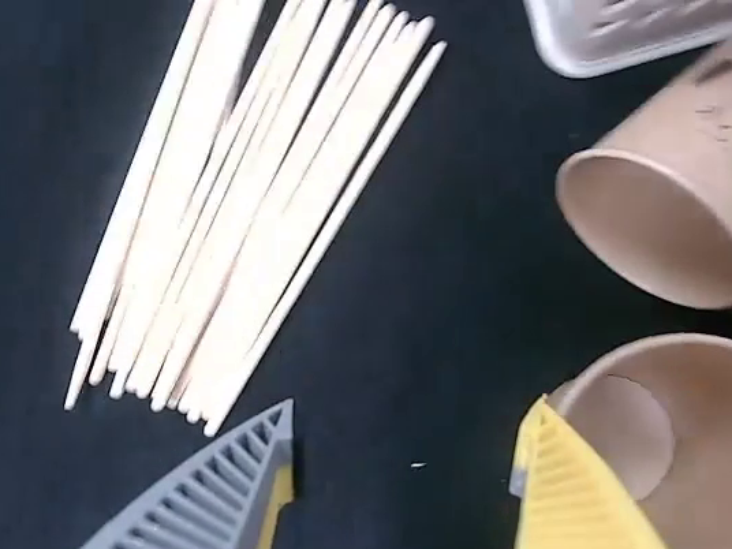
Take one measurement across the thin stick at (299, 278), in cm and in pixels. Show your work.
Actual span ≈ 19.6 cm
Edge pixels: (205, 433), (443, 43)
Span in the image = √((443 - 205)² + (433 - 43)²) = 457 px
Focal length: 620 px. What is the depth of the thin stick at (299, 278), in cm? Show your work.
Depth = focal length × actual span / span in the image = 620 × 19.6 / 457 = 26.6 cm
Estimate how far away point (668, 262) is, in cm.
23.5
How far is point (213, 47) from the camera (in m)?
0.28
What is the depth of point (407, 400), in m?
0.26
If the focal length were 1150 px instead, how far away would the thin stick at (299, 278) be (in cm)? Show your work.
Depth = focal length × actual span / span in the image = 1150 × 19.6 / 457 = 49.3 cm
